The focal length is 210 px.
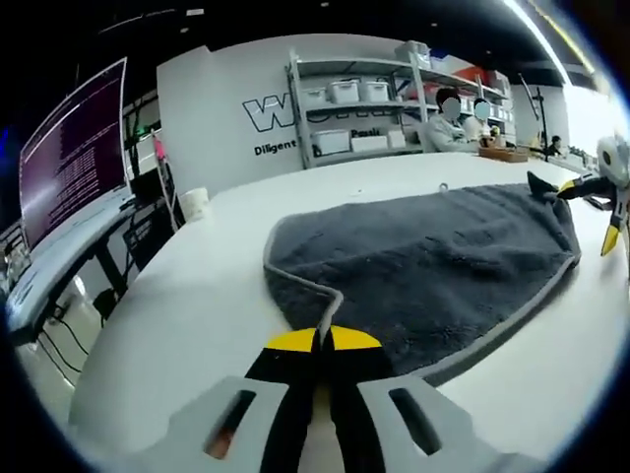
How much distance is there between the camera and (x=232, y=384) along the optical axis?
2.42 inches

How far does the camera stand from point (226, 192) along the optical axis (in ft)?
2.79

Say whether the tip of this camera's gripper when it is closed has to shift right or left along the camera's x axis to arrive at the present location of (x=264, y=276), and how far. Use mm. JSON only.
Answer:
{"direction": "left", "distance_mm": 59}

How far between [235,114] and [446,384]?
2.81 metres

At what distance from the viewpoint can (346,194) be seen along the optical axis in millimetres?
468

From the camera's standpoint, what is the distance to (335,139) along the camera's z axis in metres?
2.19

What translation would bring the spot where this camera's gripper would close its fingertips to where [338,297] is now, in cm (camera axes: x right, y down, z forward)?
(1.7, -0.4, 3.1)

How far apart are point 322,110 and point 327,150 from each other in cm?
65.0

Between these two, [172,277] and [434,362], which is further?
[172,277]

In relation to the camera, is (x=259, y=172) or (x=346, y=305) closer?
(x=346, y=305)

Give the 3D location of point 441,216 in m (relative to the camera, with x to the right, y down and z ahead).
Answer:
(0.187, -0.031, 0.278)

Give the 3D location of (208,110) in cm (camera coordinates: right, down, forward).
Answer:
(-136.8, -155.1, 196.3)

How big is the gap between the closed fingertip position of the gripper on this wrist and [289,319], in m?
0.04

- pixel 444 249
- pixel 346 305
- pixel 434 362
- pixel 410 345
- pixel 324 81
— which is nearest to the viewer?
pixel 434 362

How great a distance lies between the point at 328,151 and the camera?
7.351 ft

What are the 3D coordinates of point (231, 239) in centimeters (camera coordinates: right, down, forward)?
(-15.4, 0.6, 34.6)

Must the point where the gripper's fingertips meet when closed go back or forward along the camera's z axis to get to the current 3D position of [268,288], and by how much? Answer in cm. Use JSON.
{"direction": "forward", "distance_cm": 8.3}

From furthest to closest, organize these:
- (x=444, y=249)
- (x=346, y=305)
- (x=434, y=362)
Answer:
(x=444, y=249)
(x=346, y=305)
(x=434, y=362)

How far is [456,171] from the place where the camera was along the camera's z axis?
563 mm

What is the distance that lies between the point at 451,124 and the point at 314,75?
178.2cm

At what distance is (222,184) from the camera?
2.39 m

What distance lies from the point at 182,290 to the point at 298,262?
16.2 cm

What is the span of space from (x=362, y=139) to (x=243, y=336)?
248.6cm

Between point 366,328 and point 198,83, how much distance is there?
2.98 meters

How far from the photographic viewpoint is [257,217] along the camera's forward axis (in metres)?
0.43

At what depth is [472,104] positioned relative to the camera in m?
2.15

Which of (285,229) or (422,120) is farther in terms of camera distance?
(422,120)
